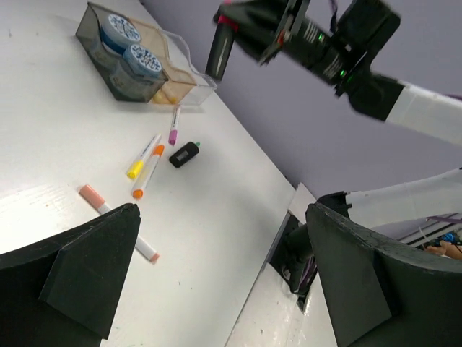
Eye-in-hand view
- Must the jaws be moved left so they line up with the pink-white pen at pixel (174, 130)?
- yes
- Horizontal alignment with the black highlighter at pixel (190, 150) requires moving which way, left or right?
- Hmm, left.
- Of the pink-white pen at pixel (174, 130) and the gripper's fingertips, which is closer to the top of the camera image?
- The pink-white pen at pixel (174, 130) is nearer the top of the camera image than the gripper's fingertips.
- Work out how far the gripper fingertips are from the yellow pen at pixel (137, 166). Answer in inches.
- Around 11.4 in to the yellow pen at pixel (137, 166).
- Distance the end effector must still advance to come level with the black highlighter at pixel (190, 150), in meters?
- 0.281 m more.
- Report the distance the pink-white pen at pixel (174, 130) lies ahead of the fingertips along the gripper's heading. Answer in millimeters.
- Around 316 mm forward.
